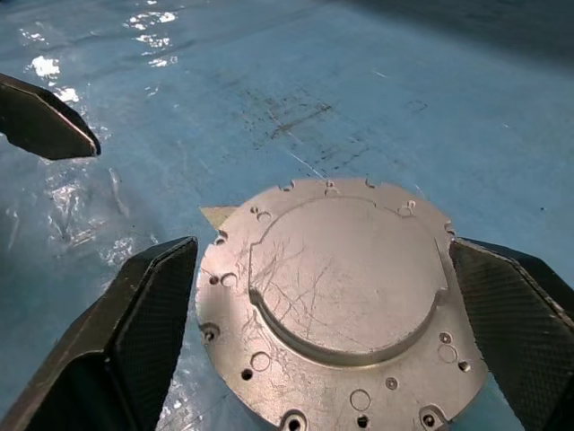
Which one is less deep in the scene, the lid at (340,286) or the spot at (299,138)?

Of the lid at (340,286) and the spot at (299,138), the shallower in depth is the lid at (340,286).

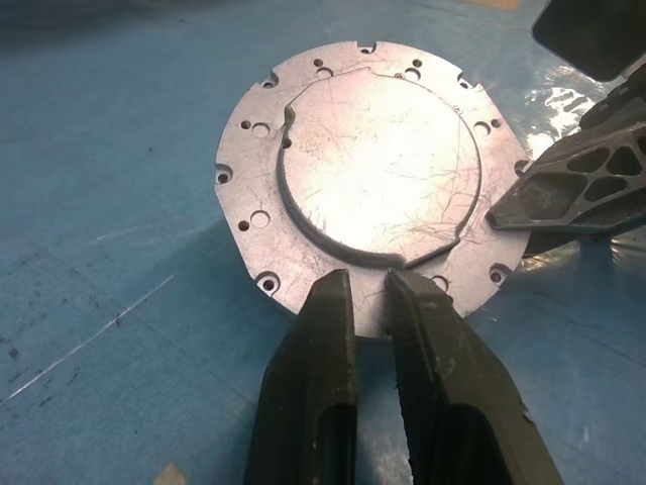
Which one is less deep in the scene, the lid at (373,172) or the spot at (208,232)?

Of the lid at (373,172) and the spot at (208,232), the shallower in depth is the lid at (373,172).

